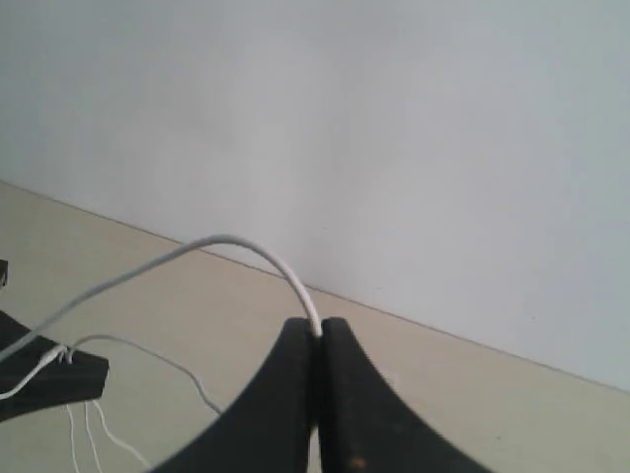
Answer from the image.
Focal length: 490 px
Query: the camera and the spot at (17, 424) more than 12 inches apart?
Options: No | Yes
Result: Yes
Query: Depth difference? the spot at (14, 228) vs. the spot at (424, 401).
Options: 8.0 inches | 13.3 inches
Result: 8.0 inches
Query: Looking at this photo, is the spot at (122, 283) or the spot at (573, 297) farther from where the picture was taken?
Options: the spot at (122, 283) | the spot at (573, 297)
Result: the spot at (122, 283)
